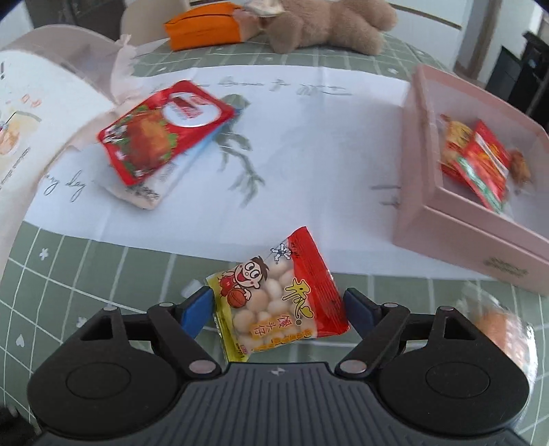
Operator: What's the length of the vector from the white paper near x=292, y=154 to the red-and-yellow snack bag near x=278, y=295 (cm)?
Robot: around 14.0 centimetres
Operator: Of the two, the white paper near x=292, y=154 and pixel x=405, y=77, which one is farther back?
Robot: pixel x=405, y=77
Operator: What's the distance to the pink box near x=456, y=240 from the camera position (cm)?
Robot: around 14.1 centimetres
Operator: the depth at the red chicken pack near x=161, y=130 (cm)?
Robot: around 20.5 centimetres
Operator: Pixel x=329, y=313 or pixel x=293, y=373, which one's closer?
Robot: pixel x=293, y=373
